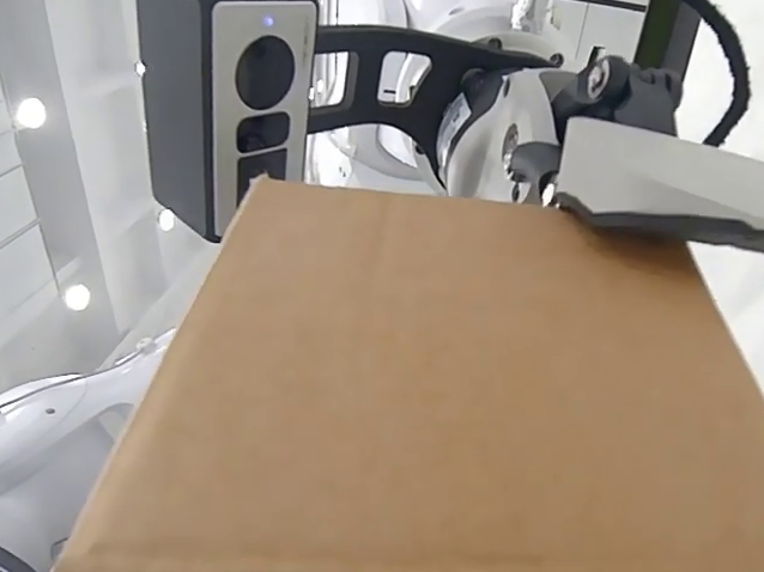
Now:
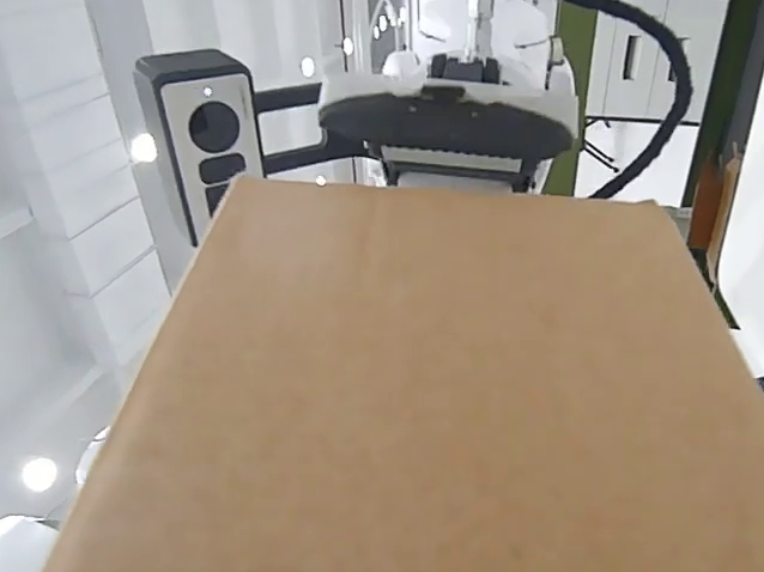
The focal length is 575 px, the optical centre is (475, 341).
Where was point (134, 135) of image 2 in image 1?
[20, 99]
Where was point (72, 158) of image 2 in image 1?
out of view
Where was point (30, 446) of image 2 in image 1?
out of view
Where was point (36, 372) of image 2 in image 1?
out of view
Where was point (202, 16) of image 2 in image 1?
out of view
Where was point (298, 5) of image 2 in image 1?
out of view
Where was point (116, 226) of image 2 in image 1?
out of view
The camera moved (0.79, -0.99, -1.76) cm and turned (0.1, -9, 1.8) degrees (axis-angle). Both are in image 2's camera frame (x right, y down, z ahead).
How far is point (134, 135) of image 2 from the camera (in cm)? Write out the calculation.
Match in image 1: (20, 99)
Lens distortion: too large to triangulate
Depth by eye ≈ 420.4 cm
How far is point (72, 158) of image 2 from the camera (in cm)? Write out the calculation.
Match in image 1: out of view, so can't triangulate
Depth by eye ≈ 381.3 cm
